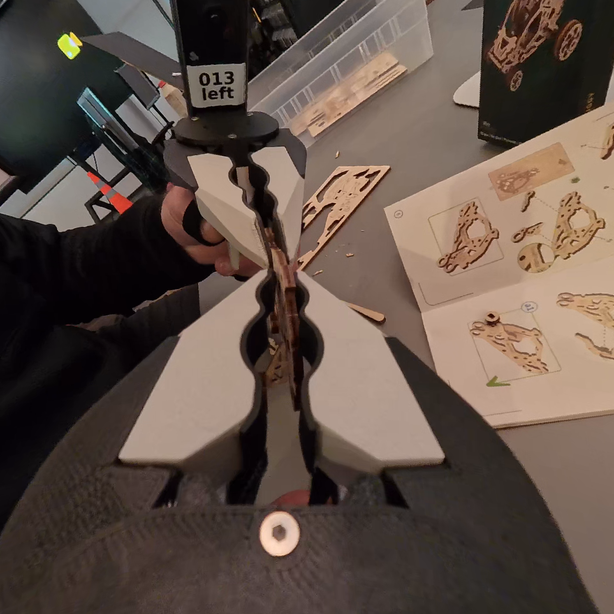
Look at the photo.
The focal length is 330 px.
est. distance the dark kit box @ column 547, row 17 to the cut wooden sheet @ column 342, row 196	217 millimeters
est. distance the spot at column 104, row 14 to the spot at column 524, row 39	5271 millimeters
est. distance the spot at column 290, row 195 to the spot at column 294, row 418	163 millimeters
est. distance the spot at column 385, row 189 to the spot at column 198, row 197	246 millimeters
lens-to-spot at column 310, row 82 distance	485 millimeters
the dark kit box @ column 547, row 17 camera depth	218 millimeters
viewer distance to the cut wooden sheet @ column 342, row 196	399 millimeters
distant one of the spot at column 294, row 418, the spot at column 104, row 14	the spot at column 104, row 14
